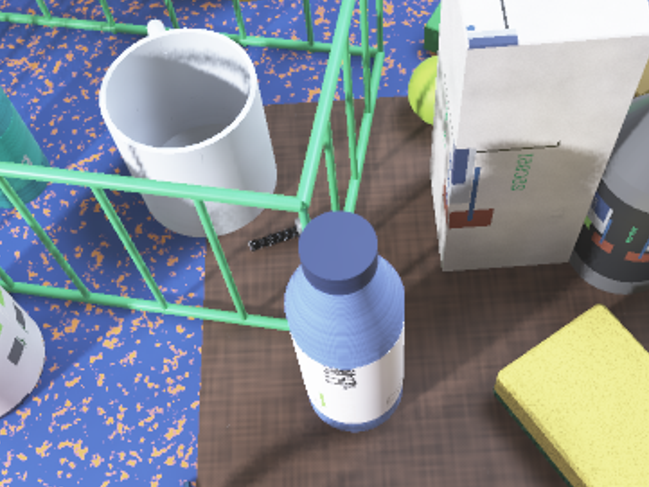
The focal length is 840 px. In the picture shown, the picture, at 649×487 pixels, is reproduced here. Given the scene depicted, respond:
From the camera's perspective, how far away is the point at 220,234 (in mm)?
505

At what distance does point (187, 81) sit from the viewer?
1.657 ft

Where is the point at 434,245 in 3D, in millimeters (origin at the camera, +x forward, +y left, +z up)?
(492, -64, -1)

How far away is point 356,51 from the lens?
55.9cm

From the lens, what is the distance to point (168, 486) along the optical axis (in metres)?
0.434

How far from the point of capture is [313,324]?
1.113 ft

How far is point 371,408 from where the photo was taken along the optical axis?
16.19 inches

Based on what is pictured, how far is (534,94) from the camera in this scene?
1.136 ft

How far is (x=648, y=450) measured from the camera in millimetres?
397

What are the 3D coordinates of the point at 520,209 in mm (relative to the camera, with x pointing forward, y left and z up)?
(425, -100, 17)

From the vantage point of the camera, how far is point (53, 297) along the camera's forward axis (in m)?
0.488
